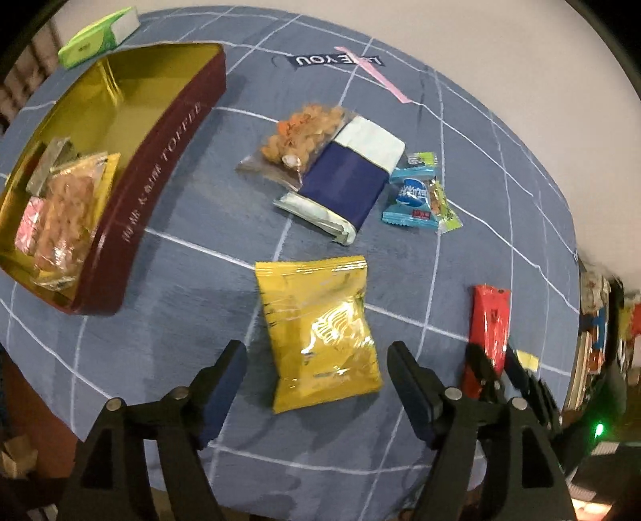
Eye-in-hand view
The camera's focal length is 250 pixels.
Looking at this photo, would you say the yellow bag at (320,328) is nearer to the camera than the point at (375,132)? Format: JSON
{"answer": true}
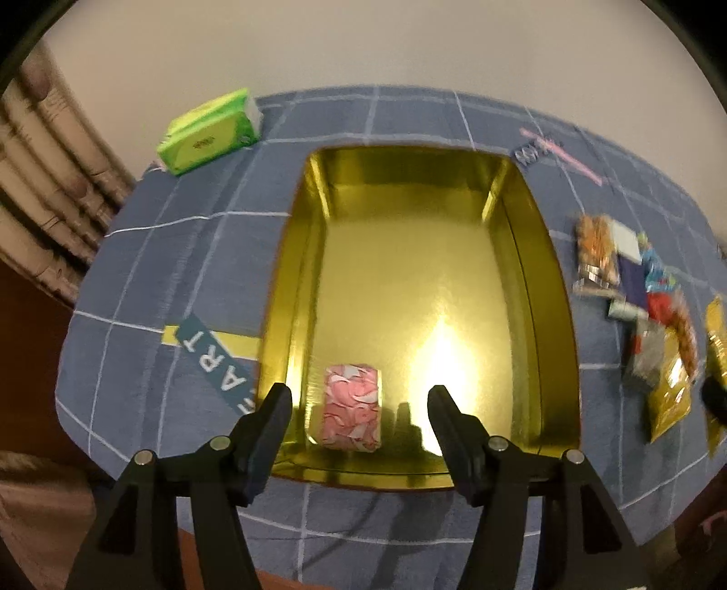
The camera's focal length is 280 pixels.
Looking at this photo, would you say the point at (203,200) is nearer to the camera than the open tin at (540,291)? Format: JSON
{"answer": false}
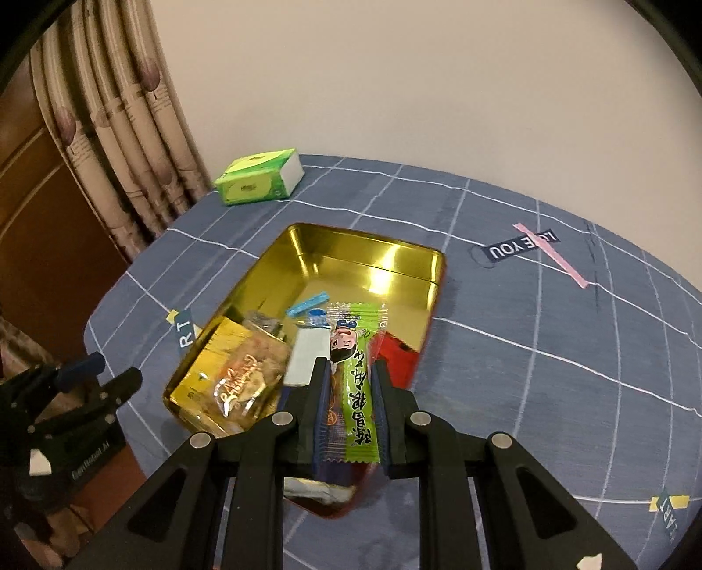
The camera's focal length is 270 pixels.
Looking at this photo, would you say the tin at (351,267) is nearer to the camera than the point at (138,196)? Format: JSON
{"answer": true}
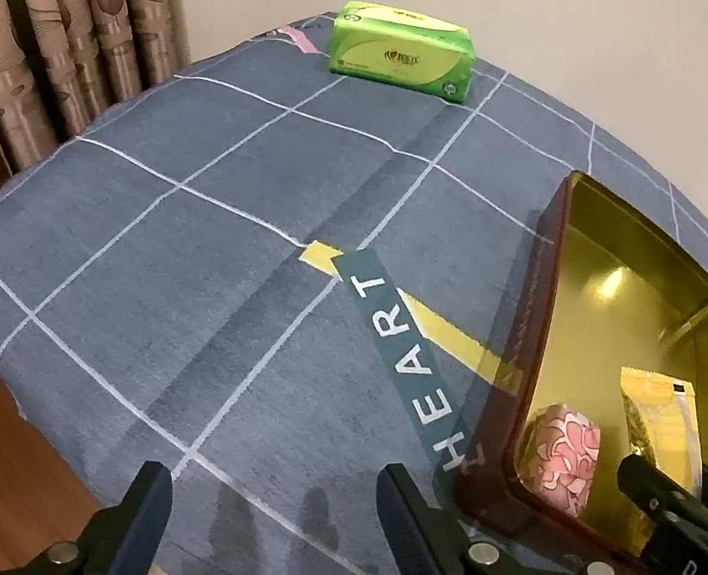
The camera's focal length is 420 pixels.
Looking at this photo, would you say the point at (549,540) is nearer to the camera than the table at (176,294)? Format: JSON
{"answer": true}
